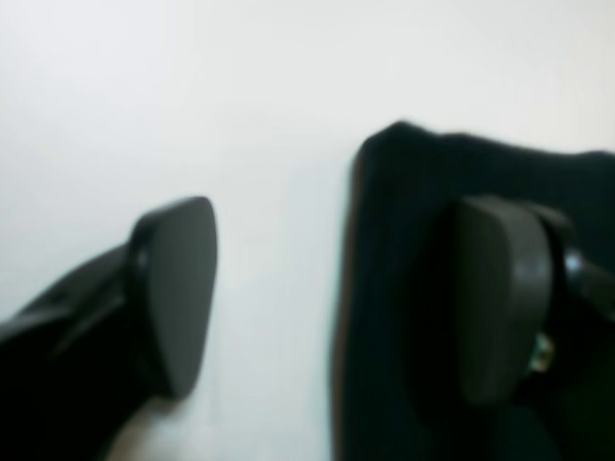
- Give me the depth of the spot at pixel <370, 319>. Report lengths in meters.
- Depth: 0.121m.
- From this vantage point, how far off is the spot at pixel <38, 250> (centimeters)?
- It's 10.9cm away.
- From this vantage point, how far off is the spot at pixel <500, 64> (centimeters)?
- Roughly 16.4cm.
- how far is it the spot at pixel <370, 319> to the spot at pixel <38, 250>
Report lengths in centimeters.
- The distance is about 7.7cm.
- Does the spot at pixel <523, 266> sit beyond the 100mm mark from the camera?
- No.
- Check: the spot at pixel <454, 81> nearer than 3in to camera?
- No.
